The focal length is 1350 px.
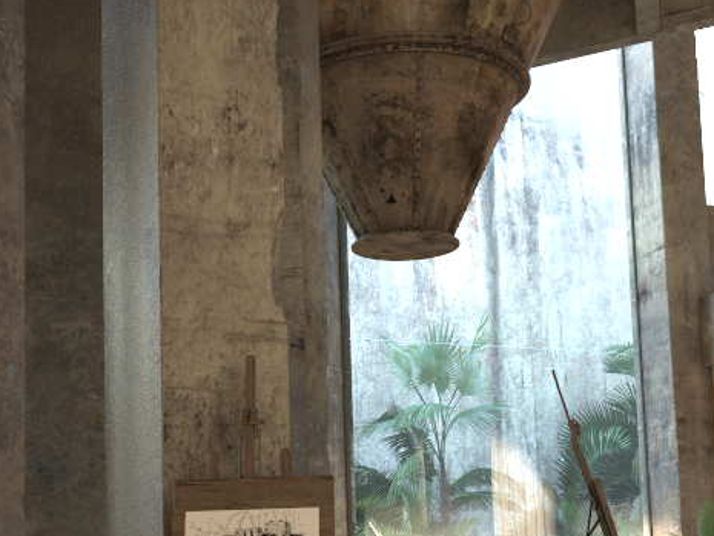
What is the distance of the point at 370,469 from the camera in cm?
5074

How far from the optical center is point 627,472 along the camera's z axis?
55503mm

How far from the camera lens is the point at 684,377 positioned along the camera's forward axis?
1381 cm

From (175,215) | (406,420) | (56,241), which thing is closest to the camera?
(175,215)

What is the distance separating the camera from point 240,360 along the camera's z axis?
632 cm

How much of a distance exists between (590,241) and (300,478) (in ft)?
178

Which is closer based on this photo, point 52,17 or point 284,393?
point 284,393

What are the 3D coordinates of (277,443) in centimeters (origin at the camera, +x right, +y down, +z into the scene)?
(-38, 82, 629)

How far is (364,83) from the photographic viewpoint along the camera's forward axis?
9.84 metres

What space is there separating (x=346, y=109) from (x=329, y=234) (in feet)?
10.3

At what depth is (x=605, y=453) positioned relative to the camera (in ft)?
178

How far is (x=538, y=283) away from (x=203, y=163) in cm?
5120

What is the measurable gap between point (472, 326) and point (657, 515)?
4138cm

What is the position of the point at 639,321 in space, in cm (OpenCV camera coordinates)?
(299, 58, 1436)

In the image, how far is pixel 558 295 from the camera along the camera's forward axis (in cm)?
5814

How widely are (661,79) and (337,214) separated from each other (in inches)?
155

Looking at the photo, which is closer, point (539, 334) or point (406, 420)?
point (406, 420)

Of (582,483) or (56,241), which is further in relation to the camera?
(582,483)

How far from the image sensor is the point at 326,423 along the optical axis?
26.7 ft

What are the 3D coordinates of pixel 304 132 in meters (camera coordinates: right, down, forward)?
(-0.32, -0.81, 8.38)

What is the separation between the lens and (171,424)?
6.10m

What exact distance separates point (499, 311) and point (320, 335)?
48.6m

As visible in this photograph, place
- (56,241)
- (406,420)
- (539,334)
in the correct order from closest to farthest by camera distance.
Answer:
(56,241) → (406,420) → (539,334)
